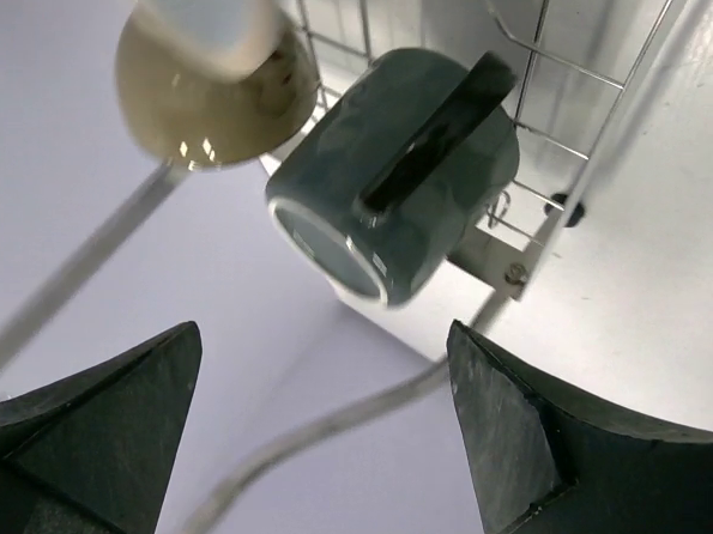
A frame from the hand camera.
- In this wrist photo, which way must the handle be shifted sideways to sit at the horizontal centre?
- left
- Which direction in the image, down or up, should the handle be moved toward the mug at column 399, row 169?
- down
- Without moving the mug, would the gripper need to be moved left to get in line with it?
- no
